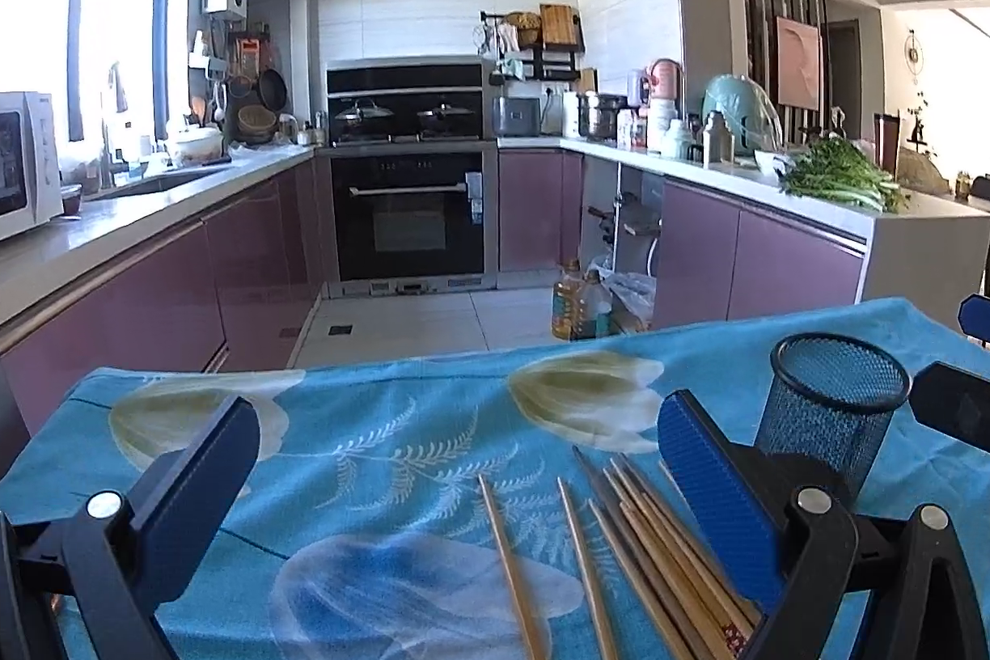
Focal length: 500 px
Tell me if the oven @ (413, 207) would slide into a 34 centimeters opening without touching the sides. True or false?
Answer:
false
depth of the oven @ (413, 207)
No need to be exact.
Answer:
Roughly 97 inches.
